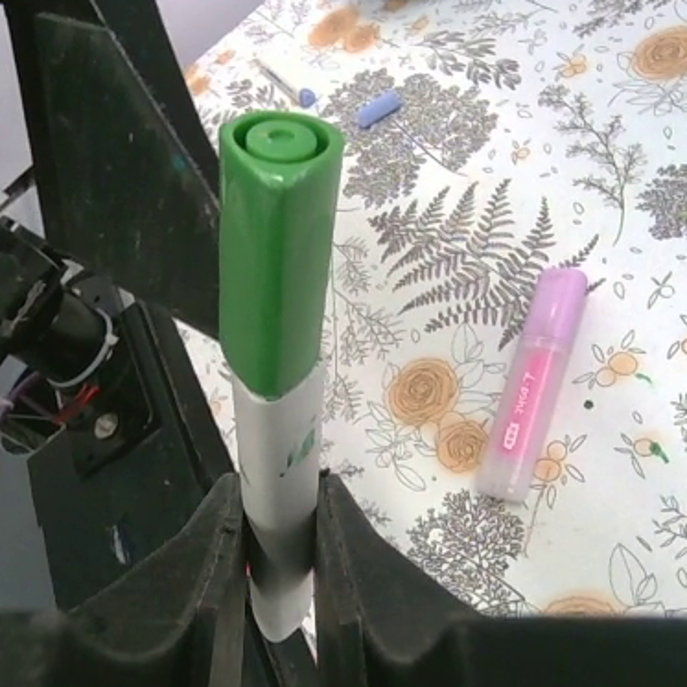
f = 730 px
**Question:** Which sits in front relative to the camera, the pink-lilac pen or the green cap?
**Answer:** the green cap

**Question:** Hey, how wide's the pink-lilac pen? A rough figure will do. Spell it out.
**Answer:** two centimetres

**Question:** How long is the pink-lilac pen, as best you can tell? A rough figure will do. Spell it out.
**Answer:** twelve centimetres

